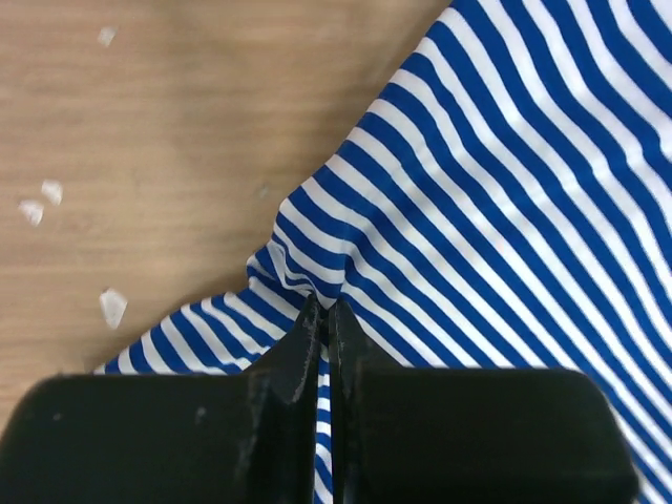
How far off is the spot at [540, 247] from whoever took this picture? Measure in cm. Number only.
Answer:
14.4
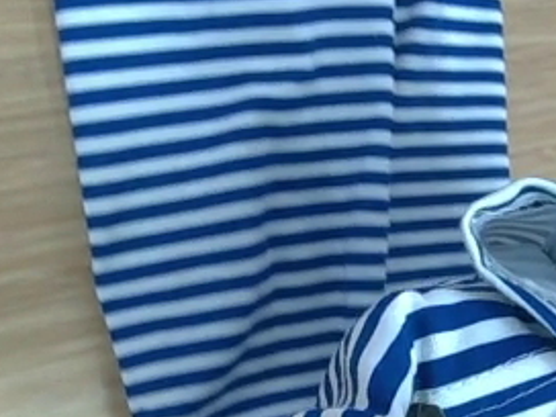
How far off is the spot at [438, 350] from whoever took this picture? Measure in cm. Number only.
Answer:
16.2
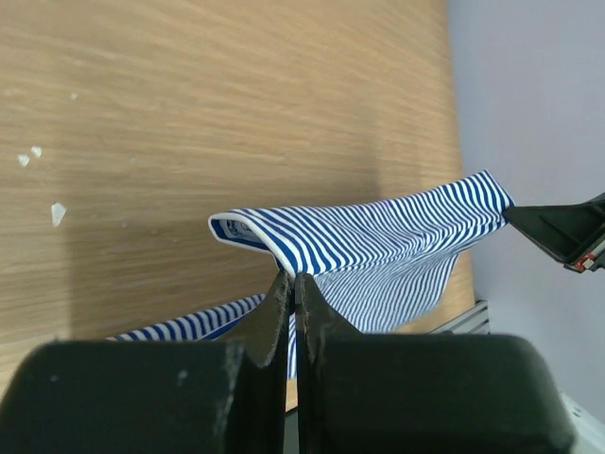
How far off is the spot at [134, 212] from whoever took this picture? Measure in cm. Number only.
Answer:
30.2
